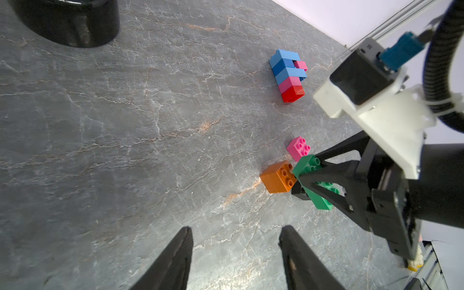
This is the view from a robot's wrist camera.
<question>To come at the pink square near (300, 64) from its side facing the gripper, should you approach it from its left or right, in the camera's view?</question>
<answer>left</answer>
<question>Using top-left origin pixel coordinates, which of the pink square near (300, 64) or the orange square brick near (278, 178) has the maximum vertical coordinate?</question>
<answer>the orange square brick</answer>
<question>With a depth crop keeping only points farther than some threshold, which of the pink square near (300, 64) or the orange square brick near (278, 178) could be kept while the other is removed?</question>
<answer>the pink square</answer>
<question>A gripper starting at the camera moves straight at a fixed speed. Which of the orange square brick near (278, 178) or the pink square near (300, 64) takes more time to reach?</question>
<answer>the pink square</answer>
